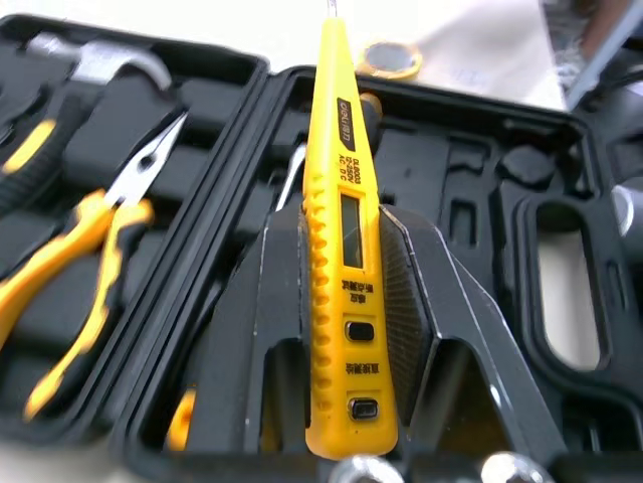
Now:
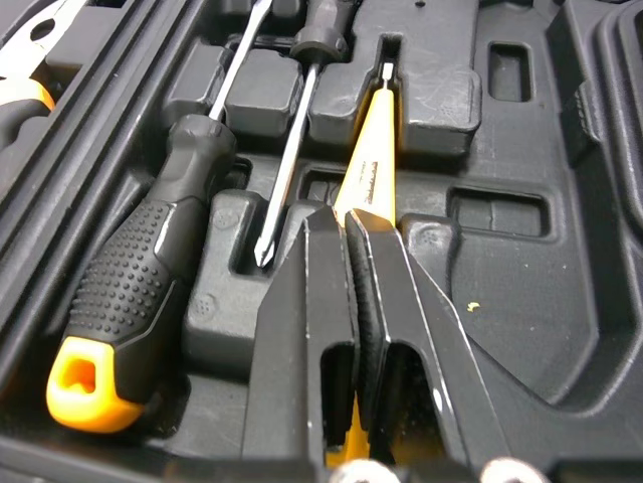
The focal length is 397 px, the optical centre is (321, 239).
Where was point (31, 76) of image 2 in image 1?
[139, 203]
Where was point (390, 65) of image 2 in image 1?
hidden
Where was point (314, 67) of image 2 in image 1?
hidden
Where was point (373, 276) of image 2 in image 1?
moved
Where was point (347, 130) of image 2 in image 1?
hidden
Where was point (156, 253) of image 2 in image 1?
hidden
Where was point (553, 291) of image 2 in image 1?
hidden
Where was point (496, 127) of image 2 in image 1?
hidden
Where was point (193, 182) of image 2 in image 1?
hidden
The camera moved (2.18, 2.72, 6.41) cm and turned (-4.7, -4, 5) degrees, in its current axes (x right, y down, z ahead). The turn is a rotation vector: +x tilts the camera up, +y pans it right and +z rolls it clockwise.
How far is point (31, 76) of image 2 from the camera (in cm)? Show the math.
Match in image 1: (139, 203)
Lens distortion: small
Corrected for the turn = (139, 203) rotated by (4.7, 4, -5) degrees = (166, 186)
Shift in x = 166 - 31 = 135 px
Pixels from centre = 166 - 321 = -155 px
Depth = (focal length · move right - pixels from centre · move ahead) / shift = (397 · 2.18 - (-155) · 6.41) / 135 = (865.46 - (-993.55)) / 135 = 1859.01 / 135 = 13.8 cm
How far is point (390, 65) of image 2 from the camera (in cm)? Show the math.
Match in image 1: hidden, so can't triangulate
Depth by eye ≈ 13.5 cm
